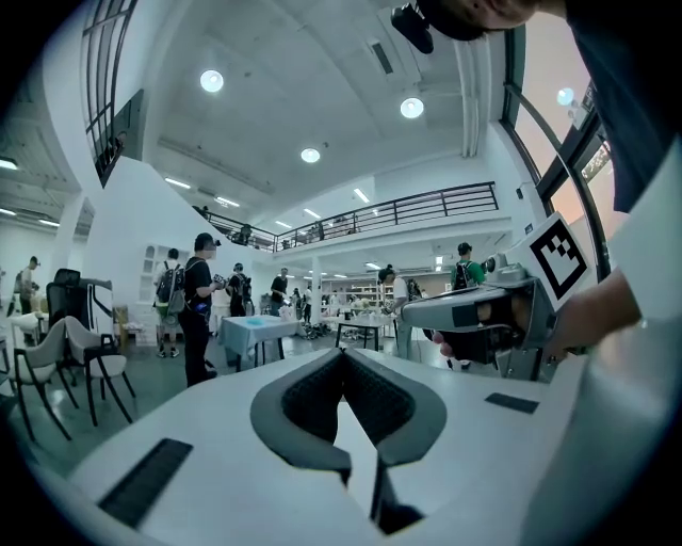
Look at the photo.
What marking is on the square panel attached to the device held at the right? It has a black-and-white blocky square marker, like a fiducial tag.
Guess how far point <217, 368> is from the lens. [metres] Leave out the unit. 1.77
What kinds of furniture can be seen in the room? There are chairs, tables and shelves.
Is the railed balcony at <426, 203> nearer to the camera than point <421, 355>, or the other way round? point <421, 355>
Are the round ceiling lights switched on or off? On
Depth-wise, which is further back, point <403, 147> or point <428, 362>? point <403, 147>
